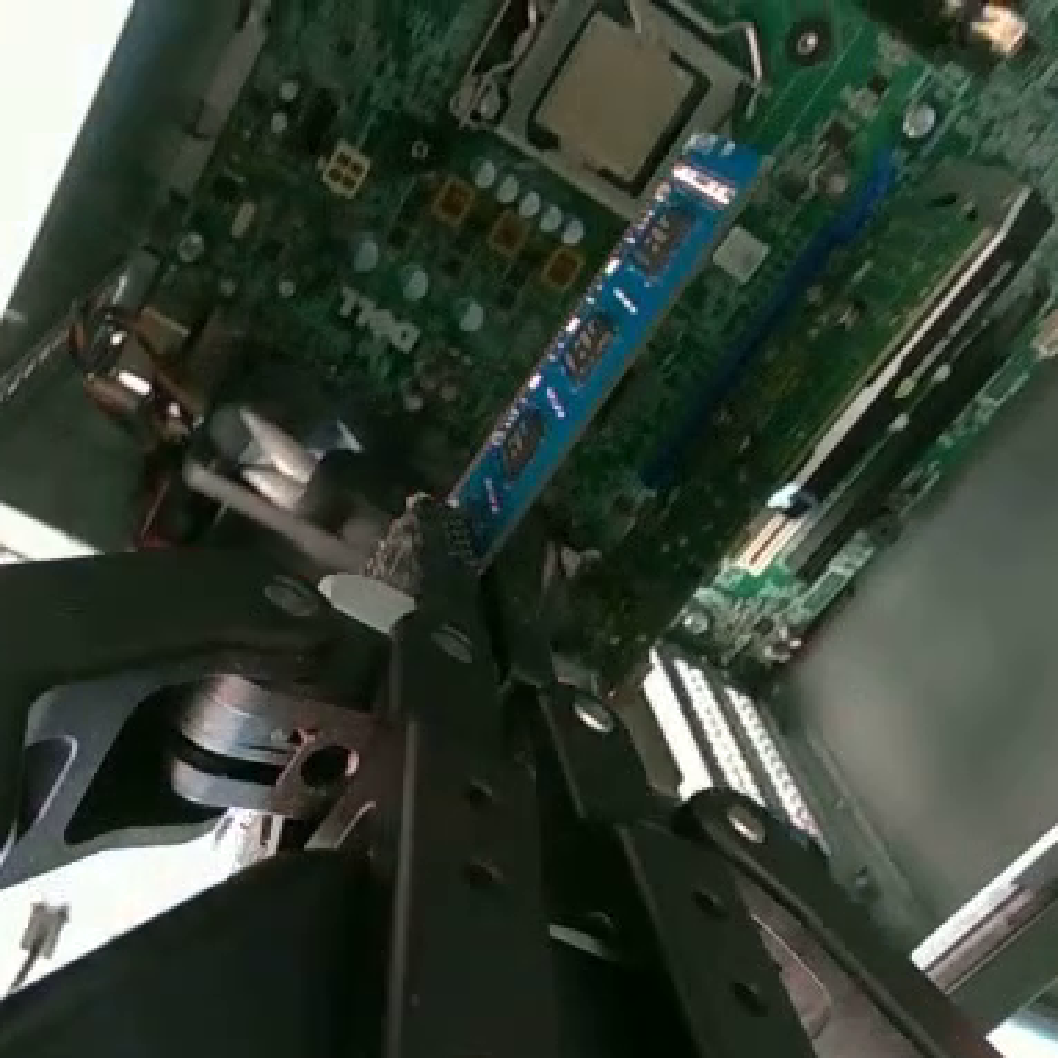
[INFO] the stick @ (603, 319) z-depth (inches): 6
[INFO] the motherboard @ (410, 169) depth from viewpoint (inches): 12
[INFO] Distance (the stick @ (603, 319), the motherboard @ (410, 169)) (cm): 18
